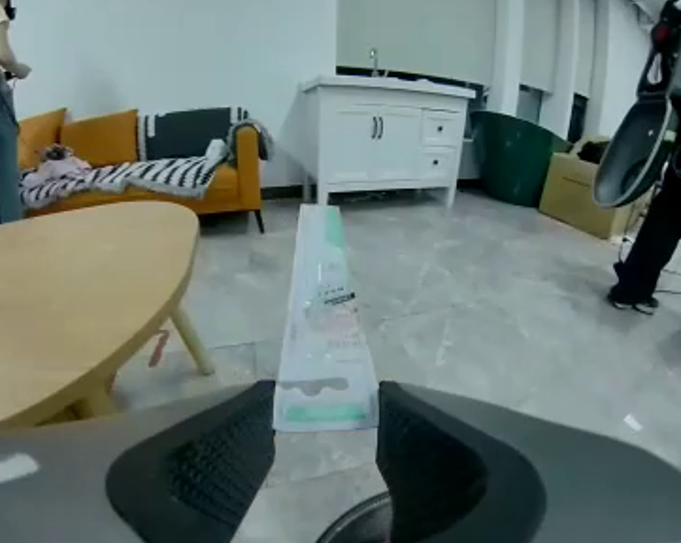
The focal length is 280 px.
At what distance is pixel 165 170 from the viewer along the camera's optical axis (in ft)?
3.759

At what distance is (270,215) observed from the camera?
1698 mm

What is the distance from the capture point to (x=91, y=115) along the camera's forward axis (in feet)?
4.308

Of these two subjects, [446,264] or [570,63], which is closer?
[446,264]

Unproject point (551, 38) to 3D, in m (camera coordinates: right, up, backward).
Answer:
(2.284, 2.405, -2.068)

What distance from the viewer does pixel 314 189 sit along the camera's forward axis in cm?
202.9

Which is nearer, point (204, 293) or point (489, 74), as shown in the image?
point (204, 293)

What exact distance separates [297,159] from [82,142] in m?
1.398

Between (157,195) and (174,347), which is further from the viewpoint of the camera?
(157,195)

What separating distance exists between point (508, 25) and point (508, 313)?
2617 mm

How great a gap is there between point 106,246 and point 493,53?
10.247ft

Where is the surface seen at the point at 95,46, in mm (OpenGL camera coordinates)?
(-1535, 1379, -1112)

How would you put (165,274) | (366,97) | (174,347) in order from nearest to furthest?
(165,274) < (174,347) < (366,97)

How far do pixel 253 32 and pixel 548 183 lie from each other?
2.264 meters

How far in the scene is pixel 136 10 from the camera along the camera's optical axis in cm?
109.5

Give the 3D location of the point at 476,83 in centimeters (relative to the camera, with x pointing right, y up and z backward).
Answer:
(126.0, 168.6, -216.1)

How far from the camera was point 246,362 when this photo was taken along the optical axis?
0.721m

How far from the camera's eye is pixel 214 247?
129.8 centimetres

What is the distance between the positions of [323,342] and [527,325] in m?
0.977

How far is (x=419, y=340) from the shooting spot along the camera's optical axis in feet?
2.674

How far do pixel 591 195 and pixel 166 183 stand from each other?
2.458 m

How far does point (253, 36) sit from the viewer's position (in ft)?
4.626

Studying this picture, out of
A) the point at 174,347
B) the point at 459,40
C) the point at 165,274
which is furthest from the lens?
the point at 459,40
